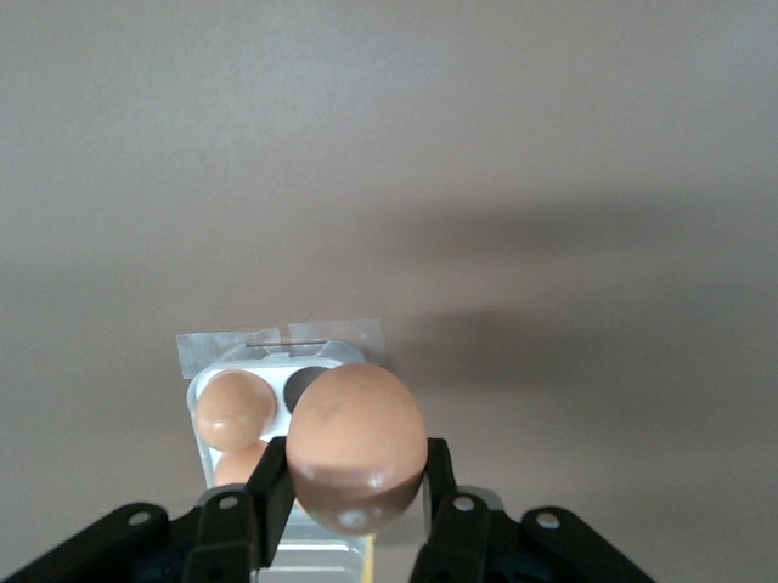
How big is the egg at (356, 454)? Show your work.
True size ≈ 5.1 cm
Endpoints: (356, 363), (356, 535)
Apparent size = 535 − 363 = 172 px
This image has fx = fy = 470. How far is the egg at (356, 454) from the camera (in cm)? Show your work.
Distance from the camera = focal length × true size ÷ apparent size = 470 × 5.1 ÷ 172 = 13.9 cm
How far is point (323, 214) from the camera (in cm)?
26.8
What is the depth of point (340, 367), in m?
0.160
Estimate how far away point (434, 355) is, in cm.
28.6
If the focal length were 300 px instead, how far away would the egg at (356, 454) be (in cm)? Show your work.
Distance from the camera = focal length × true size ÷ apparent size = 300 × 5.1 ÷ 172 = 8.9 cm
